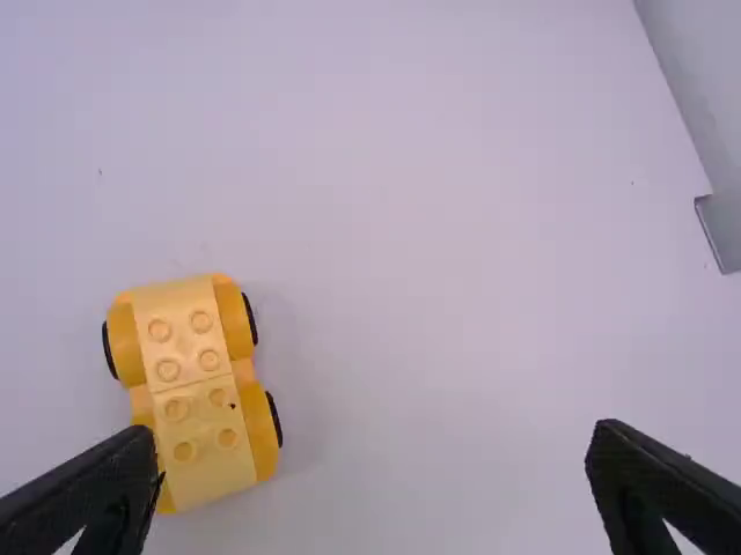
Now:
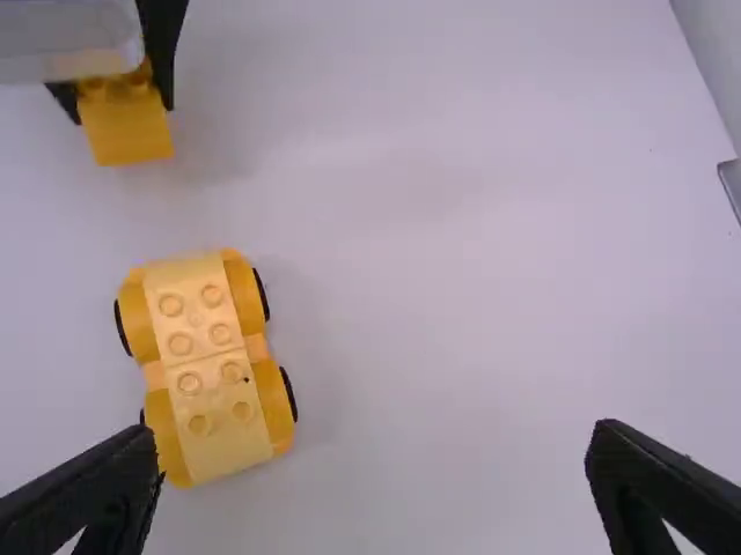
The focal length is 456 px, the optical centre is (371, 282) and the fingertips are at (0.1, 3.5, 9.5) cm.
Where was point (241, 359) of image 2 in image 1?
[228, 385]
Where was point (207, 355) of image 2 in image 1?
[194, 381]
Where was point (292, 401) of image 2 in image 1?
[277, 427]
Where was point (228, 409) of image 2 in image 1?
[214, 437]
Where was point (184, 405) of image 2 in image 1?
[170, 431]
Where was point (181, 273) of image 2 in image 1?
[170, 298]
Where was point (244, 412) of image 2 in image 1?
[230, 439]
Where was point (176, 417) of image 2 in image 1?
[162, 444]
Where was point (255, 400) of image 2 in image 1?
[241, 427]
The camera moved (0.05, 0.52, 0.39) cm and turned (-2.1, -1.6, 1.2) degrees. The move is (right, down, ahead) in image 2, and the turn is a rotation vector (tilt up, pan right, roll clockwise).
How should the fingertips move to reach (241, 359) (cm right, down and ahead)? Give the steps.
In image 1: (228, 385)
Lens distortion: small
With the camera's turn undone = (228, 385) rotated by (2.1, 1.6, -1.2) degrees = (245, 370)
Shift in y = 370 - 359 = 11 px
Pixels from centre = 370 - 282 = 88 px
Depth = (focal length × move down - pixels from centre × move ahead) / shift = (456 × 0.52 - 88 × 0.39) / 11 = (237.12 - 34.32) / 11 = 202.8 / 11 = 18.4 cm
Right of the camera = (x - centre x) × depth / focal length = (241 - 371) × 18.4 / 456 = -5.2 cm
Down from the camera = (y - centre y) × depth / focal length = (359 - 282) × 18.4 / 456 = 3.1 cm
From the fingertips = (right, down, depth) - fingertips = (-5.2, 3.1, 18.4) - (0.1, 3.5, 9.5) = (-5.3, -0.4, 8.9) cm
Would closing now pinch that exact spot? no
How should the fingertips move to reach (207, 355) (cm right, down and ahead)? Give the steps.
In image 1: (194, 381)
Lens distortion: small
With the camera's turn undone = (194, 381) rotated by (2.1, 1.6, -1.2) degrees = (212, 366)
Shift in y = 366 - 355 = 11 px
Pixels from centre = 366 - 282 = 84 px
Depth = (focal length × move down - pixels from centre × move ahead) / shift = (456 × 0.52 - 84 × 0.39) / 11 = (237.12 - 32.76) / 11 = 204.36 / 11 = 18.6 cm
Right of the camera = (x - centre x) × depth / focal length = (207 - 371) × 18.6 / 456 = -6.7 cm
Down from the camera = (y - centre y) × depth / focal length = (355 - 282) × 18.6 / 456 = 3.0 cm
From the fingertips = (right, down, depth) - fingertips = (-6.7, 3.0, 18.6) - (0.1, 3.5, 9.5) = (-6.8, -0.5, 9.1) cm
Would closing now pinch that exact spot? no
